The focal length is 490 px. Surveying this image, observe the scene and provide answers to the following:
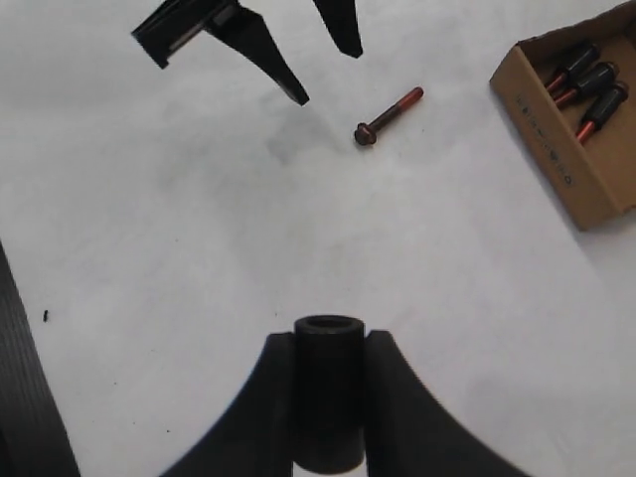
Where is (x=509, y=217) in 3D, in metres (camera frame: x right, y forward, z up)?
(0.138, 0.368, 0.000)

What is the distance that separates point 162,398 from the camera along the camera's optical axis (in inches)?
13.22

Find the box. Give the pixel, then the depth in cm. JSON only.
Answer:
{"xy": [561, 158], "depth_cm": 35.1}

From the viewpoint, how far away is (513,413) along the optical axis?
33.5 cm

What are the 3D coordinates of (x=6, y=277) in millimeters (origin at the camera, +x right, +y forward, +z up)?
(-228, 355, -43)

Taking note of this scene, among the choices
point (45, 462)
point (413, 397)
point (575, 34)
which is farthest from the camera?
point (575, 34)

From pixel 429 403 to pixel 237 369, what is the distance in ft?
0.915

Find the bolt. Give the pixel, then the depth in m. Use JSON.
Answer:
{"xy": [388, 116], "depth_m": 0.379}

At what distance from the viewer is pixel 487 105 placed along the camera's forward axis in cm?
38.9

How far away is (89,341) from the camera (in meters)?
0.345

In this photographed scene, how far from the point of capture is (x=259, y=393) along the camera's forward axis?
8.9cm

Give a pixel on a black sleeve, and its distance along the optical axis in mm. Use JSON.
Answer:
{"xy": [328, 397], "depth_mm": 104}

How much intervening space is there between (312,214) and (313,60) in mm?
129

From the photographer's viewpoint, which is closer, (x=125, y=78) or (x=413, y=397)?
(x=413, y=397)

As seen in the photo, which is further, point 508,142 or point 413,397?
point 508,142

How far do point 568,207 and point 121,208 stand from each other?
1.092ft

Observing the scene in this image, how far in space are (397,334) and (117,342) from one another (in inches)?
7.73

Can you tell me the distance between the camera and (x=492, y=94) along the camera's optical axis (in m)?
0.391

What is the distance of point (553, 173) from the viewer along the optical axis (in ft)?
1.200

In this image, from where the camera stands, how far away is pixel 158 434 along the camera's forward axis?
33.0 cm
